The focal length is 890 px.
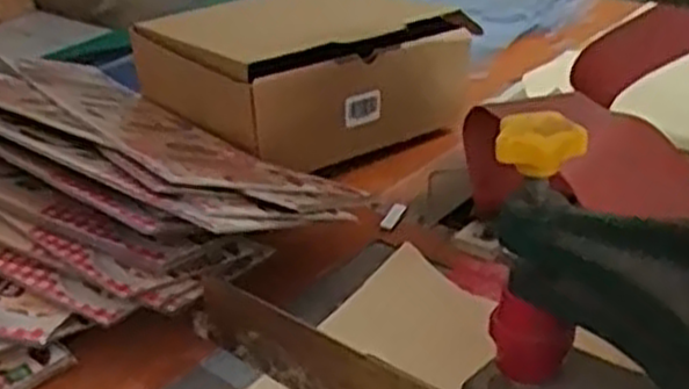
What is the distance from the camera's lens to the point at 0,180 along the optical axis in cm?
76.0

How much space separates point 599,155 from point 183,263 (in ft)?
1.001

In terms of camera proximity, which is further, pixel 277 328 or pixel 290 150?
pixel 290 150

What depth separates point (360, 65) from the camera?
823mm

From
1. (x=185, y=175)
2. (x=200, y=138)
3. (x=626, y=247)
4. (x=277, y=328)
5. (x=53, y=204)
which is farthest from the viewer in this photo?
(x=200, y=138)

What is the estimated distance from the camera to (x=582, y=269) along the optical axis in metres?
0.380

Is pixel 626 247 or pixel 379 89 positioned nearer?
pixel 626 247

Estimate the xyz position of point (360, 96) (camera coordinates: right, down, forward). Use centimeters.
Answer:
(1.5, -9.2, 83.9)

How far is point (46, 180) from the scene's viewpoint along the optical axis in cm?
70.9

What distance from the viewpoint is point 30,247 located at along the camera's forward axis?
2.260ft

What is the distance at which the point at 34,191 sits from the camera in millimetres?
736

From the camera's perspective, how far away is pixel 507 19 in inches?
48.43

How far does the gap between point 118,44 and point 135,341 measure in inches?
28.04

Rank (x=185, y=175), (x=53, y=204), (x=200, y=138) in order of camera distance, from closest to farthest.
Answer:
(x=185, y=175), (x=53, y=204), (x=200, y=138)

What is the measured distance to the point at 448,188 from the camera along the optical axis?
0.780 metres

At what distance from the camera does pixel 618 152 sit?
2.045 feet

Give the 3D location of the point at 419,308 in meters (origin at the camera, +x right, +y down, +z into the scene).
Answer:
(0.058, 0.088, 0.688)

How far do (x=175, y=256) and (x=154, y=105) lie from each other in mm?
350

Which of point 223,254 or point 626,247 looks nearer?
point 626,247

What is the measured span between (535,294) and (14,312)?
0.412 metres

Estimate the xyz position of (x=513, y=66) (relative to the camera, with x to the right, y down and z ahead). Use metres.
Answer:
(0.218, -0.165, 1.146)

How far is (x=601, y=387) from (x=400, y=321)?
0.283 m

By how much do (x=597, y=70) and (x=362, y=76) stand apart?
0.213 meters
